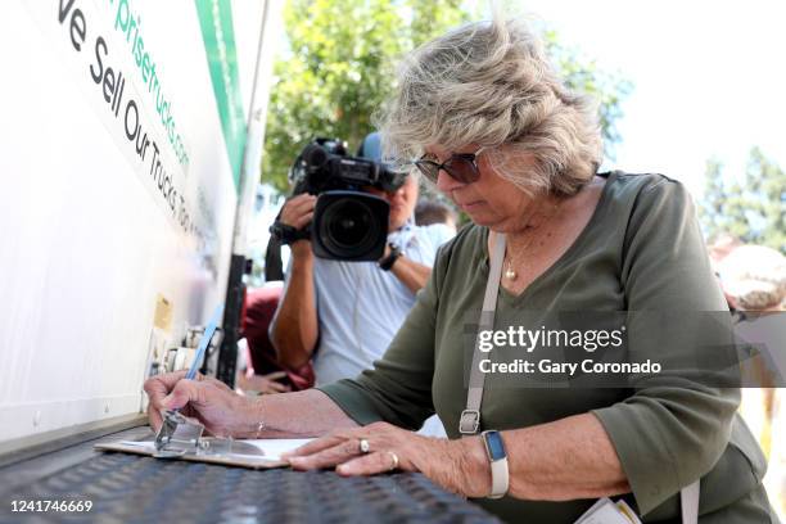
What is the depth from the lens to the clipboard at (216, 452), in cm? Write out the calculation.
Opposite edges: (96, 447), (299, 447)
Actual size parallel to the image plane ≈ 28.3 cm
Size in the image = 299 - 96 = 203 px
Focal length ≈ 840 px
Distance = focal length × actual size / size in the image = 840 × 28.3 / 203 = 117.1 cm
